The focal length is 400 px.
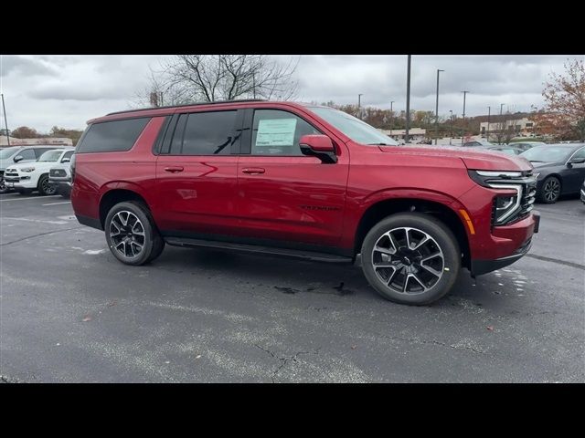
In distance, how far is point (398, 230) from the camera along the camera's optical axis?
370 centimetres

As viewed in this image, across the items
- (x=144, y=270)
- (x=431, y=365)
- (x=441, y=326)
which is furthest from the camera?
(x=144, y=270)

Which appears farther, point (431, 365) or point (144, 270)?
point (144, 270)

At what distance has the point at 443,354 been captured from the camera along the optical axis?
288 centimetres

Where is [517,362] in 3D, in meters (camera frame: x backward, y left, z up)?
(-2.76, -1.55, -0.99)

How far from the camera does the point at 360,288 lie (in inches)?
166

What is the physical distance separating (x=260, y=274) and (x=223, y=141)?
160 centimetres

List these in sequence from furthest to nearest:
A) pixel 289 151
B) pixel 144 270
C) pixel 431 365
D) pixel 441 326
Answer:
1. pixel 144 270
2. pixel 289 151
3. pixel 441 326
4. pixel 431 365

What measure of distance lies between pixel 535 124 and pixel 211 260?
34.5 m

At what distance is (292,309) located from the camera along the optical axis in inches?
147

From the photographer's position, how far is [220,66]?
17.1 meters

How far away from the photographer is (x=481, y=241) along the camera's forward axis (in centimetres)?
344

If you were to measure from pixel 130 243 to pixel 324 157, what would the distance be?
2.93m

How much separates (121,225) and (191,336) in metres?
2.56

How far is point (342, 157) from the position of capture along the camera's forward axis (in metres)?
3.80

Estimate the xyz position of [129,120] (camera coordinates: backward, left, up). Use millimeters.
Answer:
(-5203, 2117, 1275)

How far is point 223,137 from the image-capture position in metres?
4.46

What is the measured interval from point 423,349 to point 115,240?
4.10 meters

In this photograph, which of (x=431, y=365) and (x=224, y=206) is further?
(x=224, y=206)

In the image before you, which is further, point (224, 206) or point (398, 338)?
point (224, 206)

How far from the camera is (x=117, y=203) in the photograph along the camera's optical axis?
5340mm

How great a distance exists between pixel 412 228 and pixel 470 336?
101 cm

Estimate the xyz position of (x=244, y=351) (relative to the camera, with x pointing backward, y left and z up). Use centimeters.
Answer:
(-297, 36, -99)
